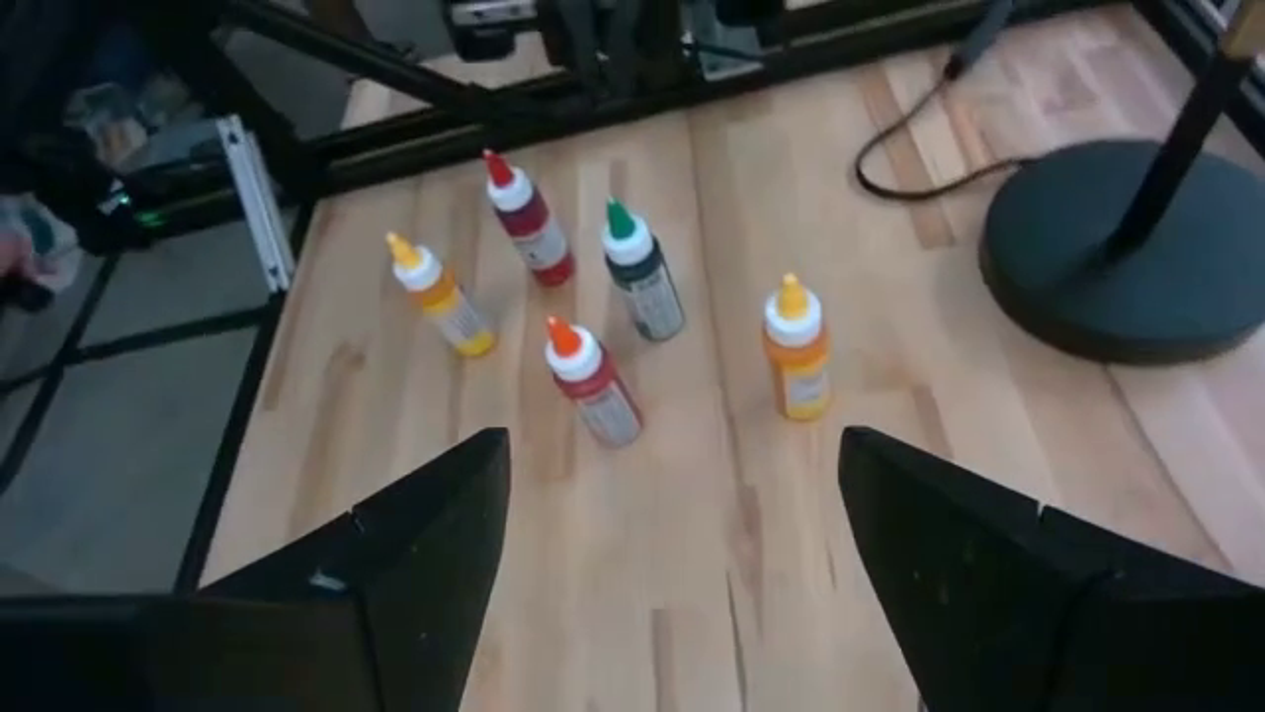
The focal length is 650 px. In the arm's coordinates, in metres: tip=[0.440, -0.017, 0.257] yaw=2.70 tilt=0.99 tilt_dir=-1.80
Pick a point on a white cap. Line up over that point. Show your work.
White cap: at (574, 366)
Spot straight below the gripper: (810, 677)
Gap right in the image ~ -0.094 m
Gap up in the image ~ 0.139 m
Image right, in the arm's axes = (cos(yaw), sin(yaw)) = (cos(2.70), sin(2.70)) = (-0.904, 0.427)
Image up, in the arm's axes = (-sin(yaw), cos(yaw)) = (-0.427, -0.904)
Move = gap right * image right + gap up * image up = -0.094 * (-0.904, 0.427) + 0.139 * (-0.427, -0.904) = (0.026, -0.166) m
Goal = tip + move = (0.440, -0.017) + (0.026, -0.166) = (0.466, -0.183) m
Length of the move = sqrt(0.026**2 + (-0.166)**2) = 0.168 m
Lined up before moving (within 0.02 m)? 0.168 >= 0.02, so no
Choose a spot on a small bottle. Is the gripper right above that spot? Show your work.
Small bottle: at (423, 275)
Spot straight below the gripper: (810, 677)
Gap right in the image ~ -0.200 m
Gap up in the image ~ 0.223 m
Image right, in the arm's axes = (cos(yaw), sin(yaw)) = (cos(2.70), sin(2.70)) = (-0.904, 0.427)
Image up, in the arm's axes = (-sin(yaw), cos(yaw)) = (-0.427, -0.904)
Move = gap right * image right + gap up * image up = -0.200 * (-0.904, 0.427) + 0.223 * (-0.427, -0.904) = (0.086, -0.287) m
Goal = tip + move = (0.440, -0.017) + (0.086, -0.287) = (0.526, -0.304) m
Length of the move = sqrt(0.086**2 + (-0.287)**2) = 0.300 m
Lined up (within 0.02 m)? 0.300 >= 0.02, so no
